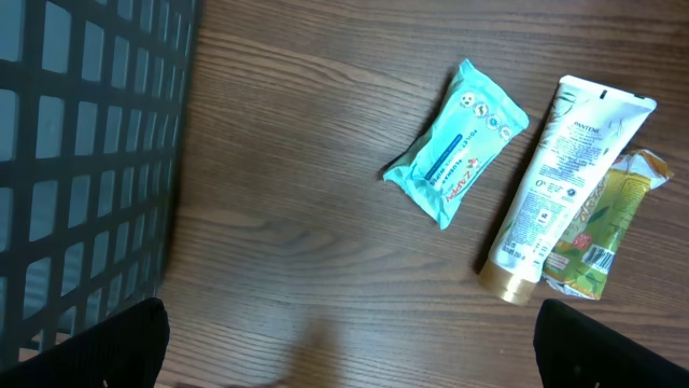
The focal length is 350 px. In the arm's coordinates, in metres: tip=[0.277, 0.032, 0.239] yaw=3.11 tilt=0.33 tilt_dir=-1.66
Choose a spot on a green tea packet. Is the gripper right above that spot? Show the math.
Green tea packet: pixel (577, 265)
Going straight down, the gripper lands at: (339, 197)
Offset right in the picture ≈ 0.208 m
Offset up in the picture ≈ -0.051 m
Picture right, in the arm's axes = (cos(yaw), sin(yaw)) = (cos(3.11), sin(3.11)) = (-1.000, 0.032)
Picture up, in the arm's axes = (-sin(yaw), cos(yaw)) = (-0.032, -1.000)
Move = offset right × picture right + offset up × picture up = 0.208 × (-1.000, 0.032) + (-0.051) × (-0.032, -1.000) = (-0.206, 0.058) m
New position = tip + move = (0.277, 0.032) + (-0.206, 0.058) = (0.071, 0.090) m
Distance to move = √((-0.206)² + 0.058²) = 0.214 m
Lined up (within 0.02 m)? 0.214 ≥ 0.02, so no
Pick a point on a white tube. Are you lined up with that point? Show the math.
White tube: pixel (599, 113)
Going straight down, the gripper lands at: (339, 197)
Offset right in the picture ≈ 0.231 m
Offset up in the picture ≈ 0.081 m
Picture right, in the arm's axes = (cos(yaw), sin(yaw)) = (cos(3.11), sin(3.11)) = (-1.000, 0.032)
Picture up, in the arm's axes = (-sin(yaw), cos(yaw)) = (-0.032, -1.000)
Move = offset right × picture right + offset up × picture up = 0.231 × (-1.000, 0.032) + 0.081 × (-0.032, -1.000) = (-0.234, -0.074) m
New position = tip + move = (0.277, 0.032) + (-0.234, -0.074) = (0.043, -0.042) m
Distance to move = √((-0.234)² + (-0.074)²) = 0.245 m
Lined up (within 0.02 m)? 0.245 ≥ 0.02, so no
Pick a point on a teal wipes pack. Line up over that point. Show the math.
Teal wipes pack: pixel (481, 119)
Going straight down, the gripper lands at: (339, 197)
Offset right in the picture ≈ 0.124 m
Offset up in the picture ≈ 0.074 m
Picture right, in the arm's axes = (cos(yaw), sin(yaw)) = (cos(3.11), sin(3.11)) = (-1.000, 0.032)
Picture up, in the arm's axes = (-sin(yaw), cos(yaw)) = (-0.032, -1.000)
Move = offset right × picture right + offset up × picture up = 0.124 × (-1.000, 0.032) + 0.074 × (-0.032, -1.000) = (-0.126, -0.070) m
New position = tip + move = (0.277, 0.032) + (-0.126, -0.070) = (0.151, -0.038) m
Distance to move = √((-0.126)² + (-0.070)²) = 0.144 m
Lined up already (within 0.02 m)? 0.144 ≥ 0.02, so no
